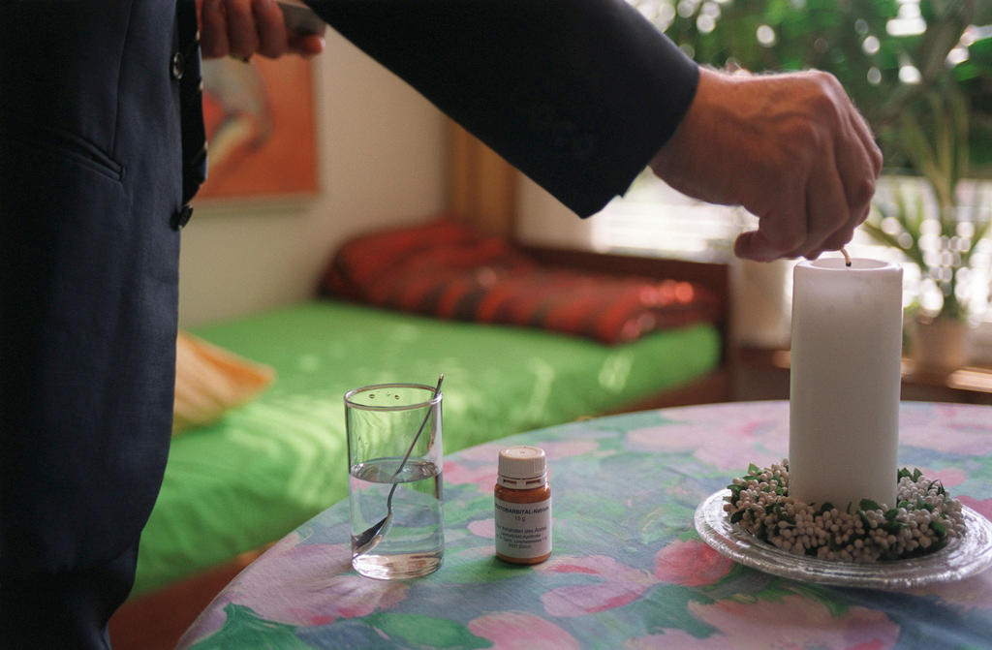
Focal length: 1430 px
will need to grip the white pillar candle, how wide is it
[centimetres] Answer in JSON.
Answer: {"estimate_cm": 7.4}
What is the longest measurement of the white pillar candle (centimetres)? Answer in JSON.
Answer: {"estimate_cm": 16.9}
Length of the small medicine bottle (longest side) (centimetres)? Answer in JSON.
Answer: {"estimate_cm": 8.3}
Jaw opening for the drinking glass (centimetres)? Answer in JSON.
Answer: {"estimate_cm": 6.6}
